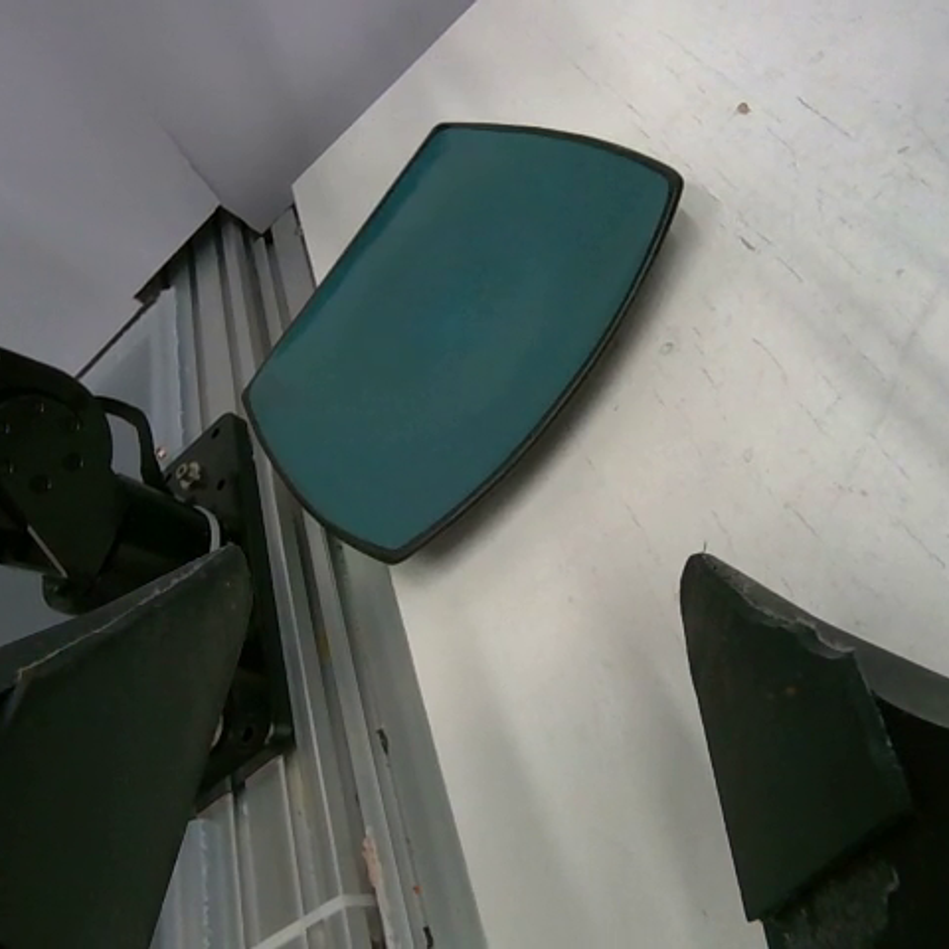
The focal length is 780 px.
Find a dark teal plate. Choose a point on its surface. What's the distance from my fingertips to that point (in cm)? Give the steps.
Where the fingertips would meet: at (461, 572), depth ~ 14.9 cm
Dark teal plate: at (483, 287), depth ~ 30.9 cm
Forward = object depth - fingertip depth = 30.9 - 14.9 = 16.0 cm
Right of the fingertips ~ 0.2 cm
Down from the fingertips ~ -9.6 cm
Straight-line distance = sqrt(forward**2 + right**2 + down**2) = sqrt(16.0**2 + 0.2**2 + (-9.6)**2) = 18.7 cm
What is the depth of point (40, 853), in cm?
8.1
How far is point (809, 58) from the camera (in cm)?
28.3
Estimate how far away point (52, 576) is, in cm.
30.2
